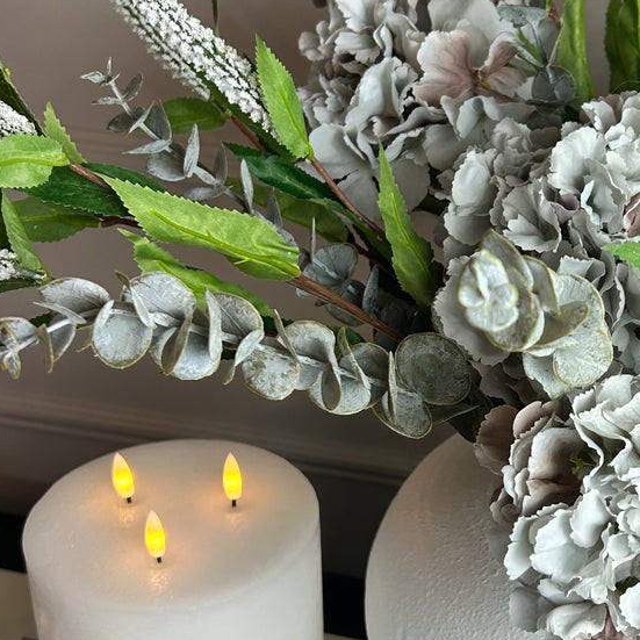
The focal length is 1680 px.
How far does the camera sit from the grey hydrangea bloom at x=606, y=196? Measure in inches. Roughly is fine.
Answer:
30 in.
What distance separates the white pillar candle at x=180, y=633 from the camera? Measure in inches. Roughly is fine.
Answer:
35 in.
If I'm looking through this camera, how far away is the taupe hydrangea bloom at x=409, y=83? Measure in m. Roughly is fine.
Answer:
0.86 m.
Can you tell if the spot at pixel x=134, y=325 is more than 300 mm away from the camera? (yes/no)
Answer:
Yes.
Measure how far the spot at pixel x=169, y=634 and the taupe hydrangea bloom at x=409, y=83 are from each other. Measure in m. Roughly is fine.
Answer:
0.32 m.
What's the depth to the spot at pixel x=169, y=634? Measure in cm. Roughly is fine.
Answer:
89 cm.
